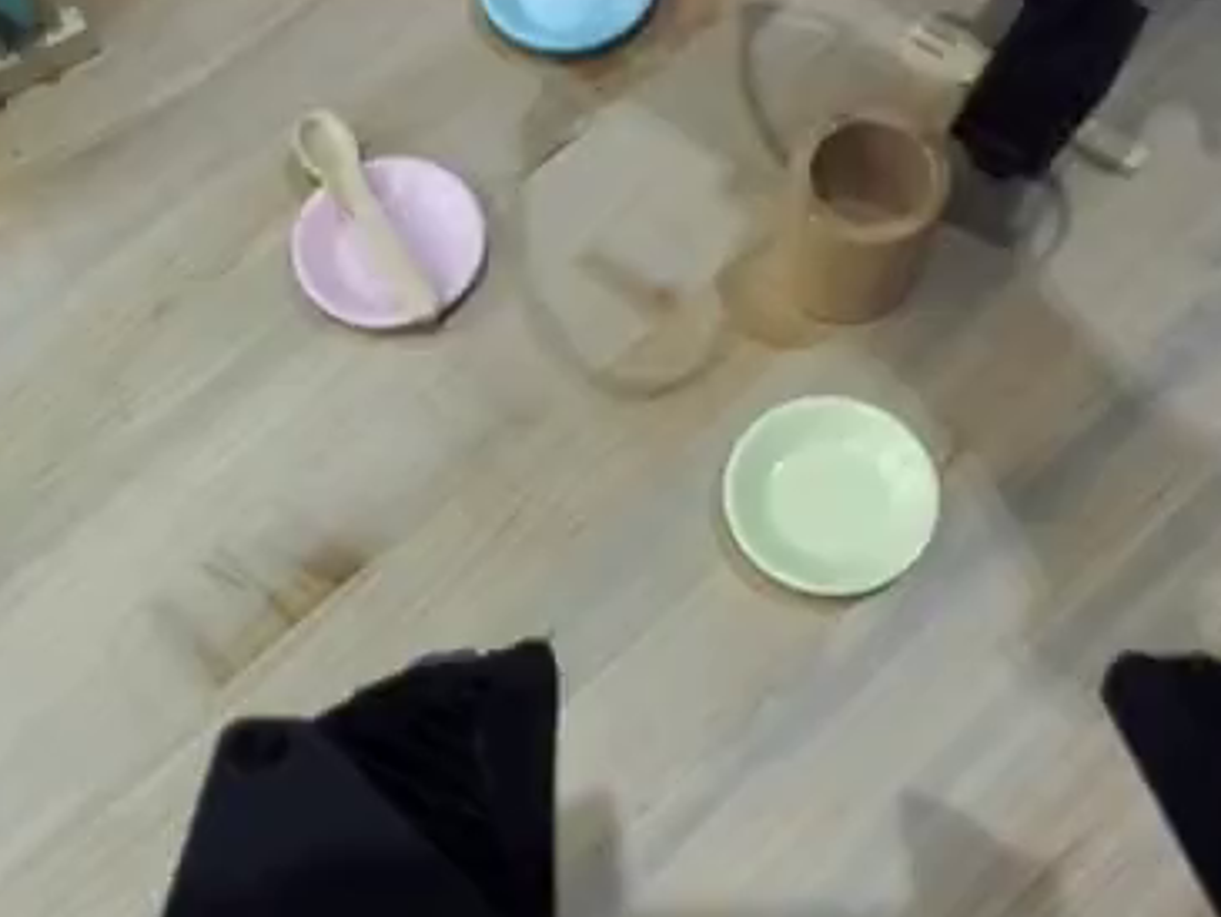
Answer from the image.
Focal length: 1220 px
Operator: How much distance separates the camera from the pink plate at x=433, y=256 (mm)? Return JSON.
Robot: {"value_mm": 499}
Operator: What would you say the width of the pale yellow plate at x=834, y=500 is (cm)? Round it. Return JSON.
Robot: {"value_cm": 8}
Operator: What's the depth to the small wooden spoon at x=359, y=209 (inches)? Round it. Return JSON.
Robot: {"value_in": 20}
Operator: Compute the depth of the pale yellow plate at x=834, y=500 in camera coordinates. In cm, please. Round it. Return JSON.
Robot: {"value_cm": 46}
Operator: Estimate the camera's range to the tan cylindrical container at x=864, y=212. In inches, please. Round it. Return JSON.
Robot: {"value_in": 19}
